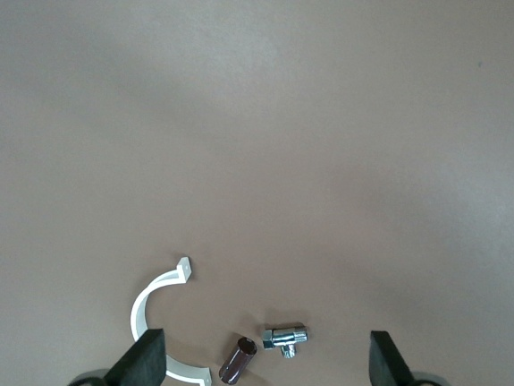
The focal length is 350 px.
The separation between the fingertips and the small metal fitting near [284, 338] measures 30.5 cm.
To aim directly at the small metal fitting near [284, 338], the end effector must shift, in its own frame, down.
